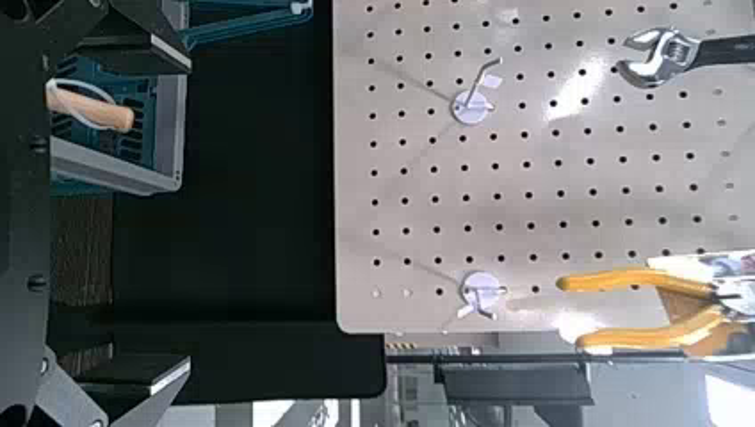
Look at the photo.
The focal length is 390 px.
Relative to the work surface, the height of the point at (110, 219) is 0 inches.
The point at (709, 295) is 5 inches above the work surface.
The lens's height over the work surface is 15 inches.
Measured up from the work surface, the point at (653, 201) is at 1 inch.
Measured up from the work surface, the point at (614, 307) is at 1 inch.
